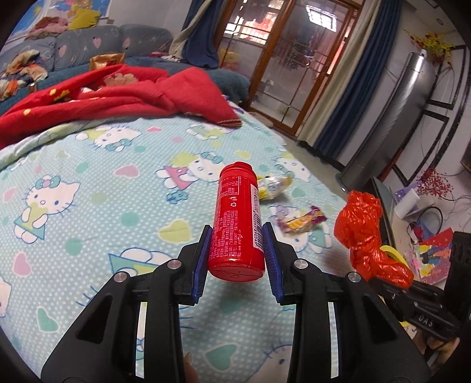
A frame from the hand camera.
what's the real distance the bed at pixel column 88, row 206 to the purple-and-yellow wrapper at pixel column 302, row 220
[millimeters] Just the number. 292
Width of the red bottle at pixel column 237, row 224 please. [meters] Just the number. 0.031
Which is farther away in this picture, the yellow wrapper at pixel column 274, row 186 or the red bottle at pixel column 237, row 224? yellow wrapper
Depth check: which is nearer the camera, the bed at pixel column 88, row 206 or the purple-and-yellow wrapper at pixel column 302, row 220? bed
